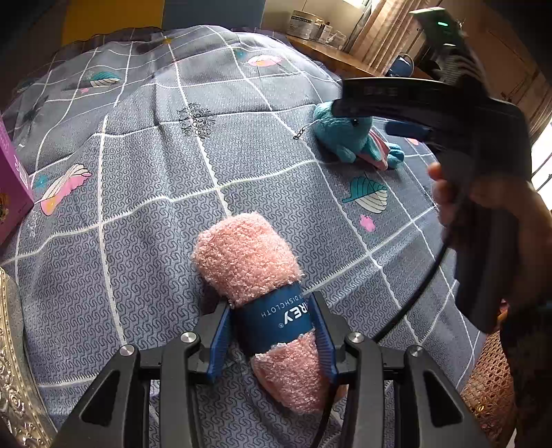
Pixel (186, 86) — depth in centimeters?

23.0

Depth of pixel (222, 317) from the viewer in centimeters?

9.3

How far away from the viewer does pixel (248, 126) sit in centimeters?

21.4

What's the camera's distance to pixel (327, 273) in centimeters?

15.7

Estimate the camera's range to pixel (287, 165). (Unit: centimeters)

20.0

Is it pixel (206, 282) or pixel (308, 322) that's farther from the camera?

pixel (206, 282)

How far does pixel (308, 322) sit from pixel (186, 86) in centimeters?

32.8

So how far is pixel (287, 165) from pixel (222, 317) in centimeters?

15.9

